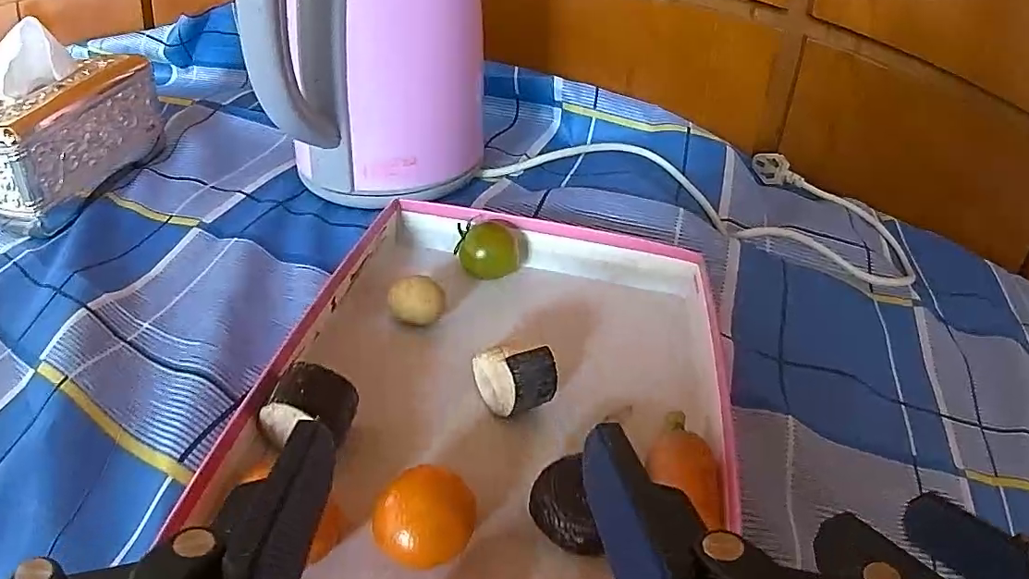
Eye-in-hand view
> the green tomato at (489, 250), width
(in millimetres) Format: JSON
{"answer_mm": 41}
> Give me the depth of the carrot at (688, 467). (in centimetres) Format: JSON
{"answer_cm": 19.1}
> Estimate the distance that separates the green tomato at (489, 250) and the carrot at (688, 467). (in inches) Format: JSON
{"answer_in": 6.4}
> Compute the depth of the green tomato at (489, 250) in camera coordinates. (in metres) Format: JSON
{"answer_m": 0.310}
